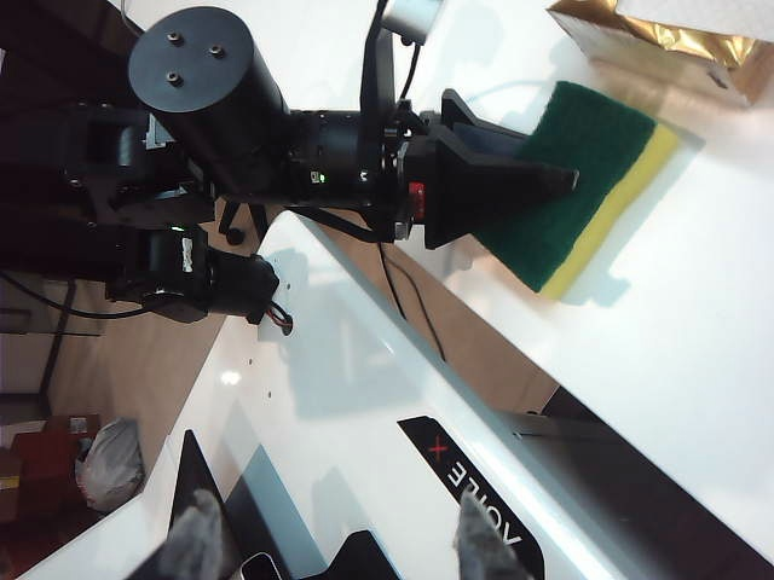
What's the distance from my viewpoint to the sponge in cm? Tell me briefly.
Depth: 28.1 cm.

Is the pack right of the gripper or left of it? Answer in a sentence.
That's right.

Side offset from my fingertips to the sponge in cm? Tell me briefly.
About 10.7 cm right.

How far must the jaws travel forward to reach the level of the pack in cm? Tell me briefly.
Roughly 20.0 cm.

Tool frame: the pack's up/down offset from the tool axis in cm? Tell me briefly.
5.0 cm up relative to the gripper axis.

